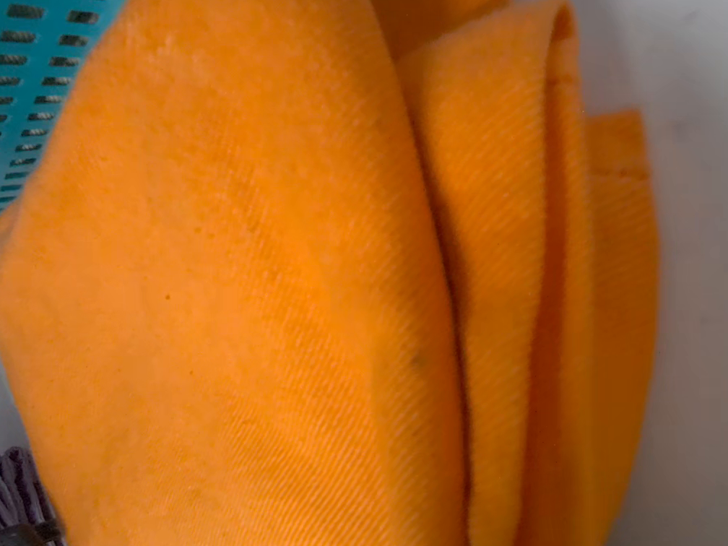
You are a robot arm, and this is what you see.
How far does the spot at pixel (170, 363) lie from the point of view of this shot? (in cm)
14.3 centimetres
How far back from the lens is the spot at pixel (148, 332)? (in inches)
5.9 inches
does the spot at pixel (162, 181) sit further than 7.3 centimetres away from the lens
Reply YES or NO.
YES
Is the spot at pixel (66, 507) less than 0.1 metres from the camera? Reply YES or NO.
NO
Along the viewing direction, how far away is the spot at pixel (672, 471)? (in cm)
7.1 centimetres
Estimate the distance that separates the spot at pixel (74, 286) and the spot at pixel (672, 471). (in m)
0.176 metres
